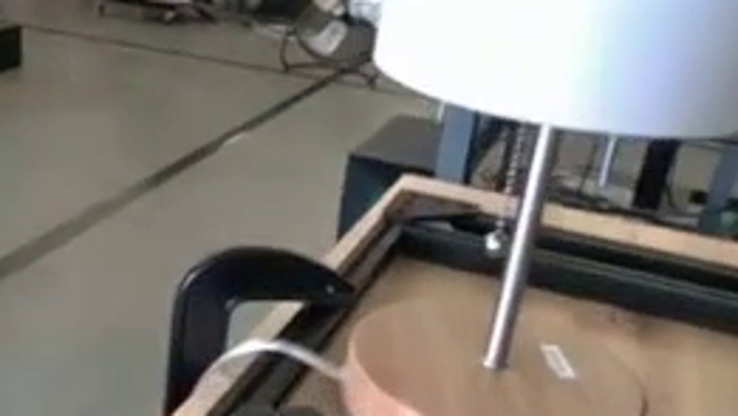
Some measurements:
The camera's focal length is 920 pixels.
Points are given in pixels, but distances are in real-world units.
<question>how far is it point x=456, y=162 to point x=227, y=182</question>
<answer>Approx. 1.73 meters.</answer>
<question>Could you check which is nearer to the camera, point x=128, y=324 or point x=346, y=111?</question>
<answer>Point x=128, y=324.</answer>
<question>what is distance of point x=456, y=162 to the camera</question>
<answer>Approx. 1.69 meters.</answer>
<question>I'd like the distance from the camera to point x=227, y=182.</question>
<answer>Approx. 3.30 meters.</answer>
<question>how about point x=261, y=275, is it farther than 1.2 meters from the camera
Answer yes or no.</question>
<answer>No.</answer>
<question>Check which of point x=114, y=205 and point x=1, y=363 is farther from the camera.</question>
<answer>Point x=114, y=205.</answer>
